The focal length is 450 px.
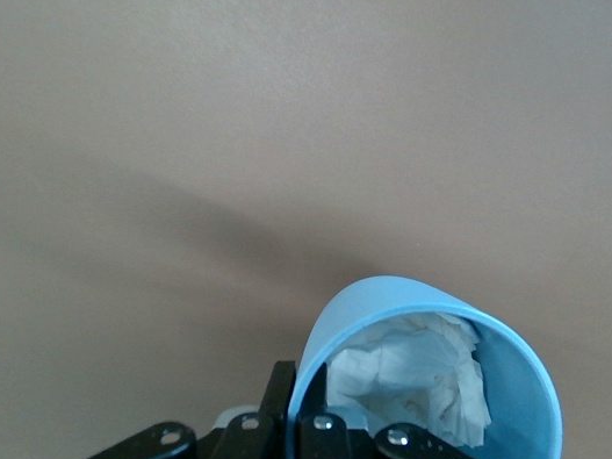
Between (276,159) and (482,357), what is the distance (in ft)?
0.607

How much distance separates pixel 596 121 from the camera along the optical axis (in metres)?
0.299

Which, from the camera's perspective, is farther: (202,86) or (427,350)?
(202,86)

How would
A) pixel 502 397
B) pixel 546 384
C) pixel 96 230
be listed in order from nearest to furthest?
pixel 546 384 → pixel 502 397 → pixel 96 230

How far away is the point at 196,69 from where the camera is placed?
0.291 m

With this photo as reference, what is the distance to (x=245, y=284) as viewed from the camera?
32.1 cm

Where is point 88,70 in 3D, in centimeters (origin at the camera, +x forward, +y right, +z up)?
(29.1, -13.9, 10.2)

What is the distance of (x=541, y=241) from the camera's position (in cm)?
31.6

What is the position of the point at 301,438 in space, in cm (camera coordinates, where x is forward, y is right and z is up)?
(11.3, -0.1, -5.2)

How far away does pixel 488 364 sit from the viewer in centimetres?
17.0

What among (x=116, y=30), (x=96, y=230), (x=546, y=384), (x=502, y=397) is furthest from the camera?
(x=96, y=230)

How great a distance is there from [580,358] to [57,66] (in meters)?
0.423

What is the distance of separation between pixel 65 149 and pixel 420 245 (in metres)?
0.249

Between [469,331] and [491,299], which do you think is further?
[491,299]

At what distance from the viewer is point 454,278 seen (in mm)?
321

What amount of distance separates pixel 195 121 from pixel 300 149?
0.071 metres

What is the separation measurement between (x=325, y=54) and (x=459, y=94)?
93 mm

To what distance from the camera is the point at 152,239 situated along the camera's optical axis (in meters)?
0.314

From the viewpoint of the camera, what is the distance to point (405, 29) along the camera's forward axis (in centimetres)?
28.6

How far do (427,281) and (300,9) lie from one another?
0.204 m

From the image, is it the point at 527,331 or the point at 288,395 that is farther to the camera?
the point at 527,331

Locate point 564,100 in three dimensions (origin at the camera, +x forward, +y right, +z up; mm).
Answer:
(296, 177, 88)

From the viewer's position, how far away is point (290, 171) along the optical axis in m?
0.305
